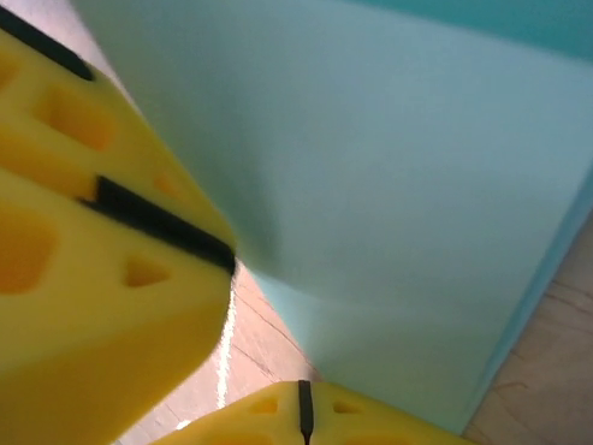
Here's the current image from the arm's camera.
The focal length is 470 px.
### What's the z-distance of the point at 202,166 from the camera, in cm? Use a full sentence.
From the lens, the point at 202,166 is about 9.3 cm away.

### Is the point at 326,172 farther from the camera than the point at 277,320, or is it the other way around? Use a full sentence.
Between the point at 277,320 and the point at 326,172, the one that lies farther from the camera is the point at 277,320.

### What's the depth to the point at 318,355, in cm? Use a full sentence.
Relative to the camera, the point at 318,355 sits at a depth of 8.8 cm.

